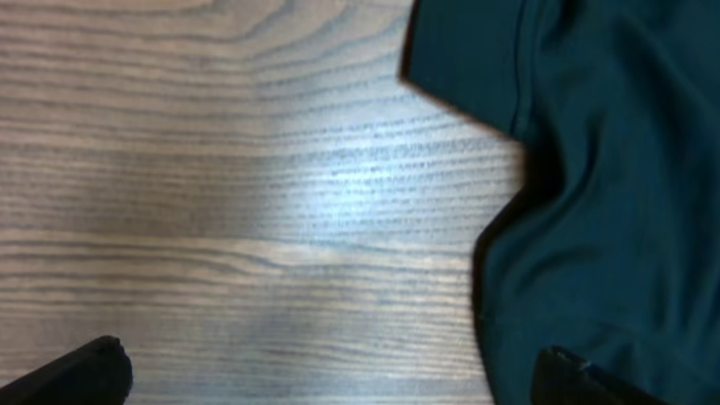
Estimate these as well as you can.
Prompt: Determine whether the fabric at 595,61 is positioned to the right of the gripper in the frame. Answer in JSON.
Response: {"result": true}

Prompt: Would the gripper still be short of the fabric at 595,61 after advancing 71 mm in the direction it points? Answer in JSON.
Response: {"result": true}

